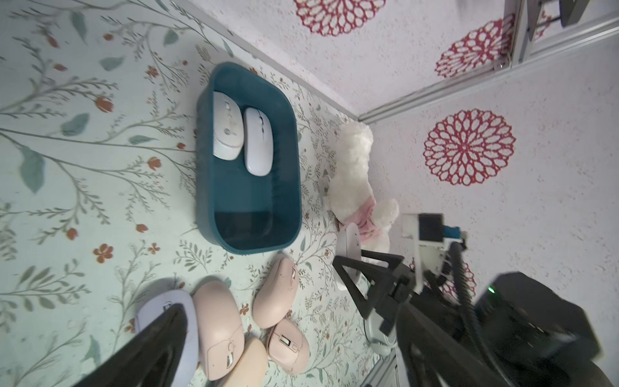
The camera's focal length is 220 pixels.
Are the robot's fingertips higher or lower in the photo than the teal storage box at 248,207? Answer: In the photo, the robot's fingertips appear lower than the teal storage box at 248,207.
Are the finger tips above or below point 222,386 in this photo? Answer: In the photo, the finger tips are above point 222,386.
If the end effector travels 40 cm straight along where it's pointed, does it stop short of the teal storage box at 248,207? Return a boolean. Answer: False
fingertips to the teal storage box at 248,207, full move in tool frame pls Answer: The gripper should go 7.6 cm to the left, 9.4 cm down and 24.4 cm forward.
